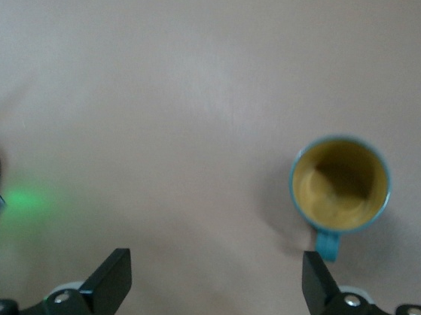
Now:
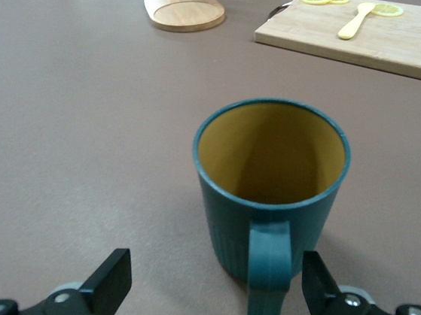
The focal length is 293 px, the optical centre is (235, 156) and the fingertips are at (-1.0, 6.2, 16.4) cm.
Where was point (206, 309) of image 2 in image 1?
[291, 235]
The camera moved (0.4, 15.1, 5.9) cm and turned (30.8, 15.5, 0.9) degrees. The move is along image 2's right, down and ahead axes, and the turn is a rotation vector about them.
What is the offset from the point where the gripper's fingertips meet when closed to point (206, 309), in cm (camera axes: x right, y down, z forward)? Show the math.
Match in image 1: (291, 235)
Lens distortion: small
With the camera's turn undone = (291, 235) rotated by (-30.8, -15.5, -0.9) degrees = (218, 454)
Disparity in y = 454 - 309 = 145 px
Pixels from centre = 454 - 156 = 298 px
Depth = (focal length * move down - pixels from centre * move ahead) / disparity = (293 * 15.1 - 298 * 5.9) / 145 = (4424.3 - 1758.2) / 145 = 2666.1 / 145 = 18.4 cm
Right of the camera = (x - centre x) * depth / focal length = (206 - 235) * 18.4 / 293 = -1.8 cm
Down from the camera = (y - centre y) * depth / focal length = (309 - 156) * 18.4 / 293 = 9.6 cm
Offset = (right, down, depth) - fingertips = (-1.8, 9.6, 18.4) - (-1.0, 6.2, 16.4) = (-0.8, 3.4, 2.0) cm
Between the fingers? no
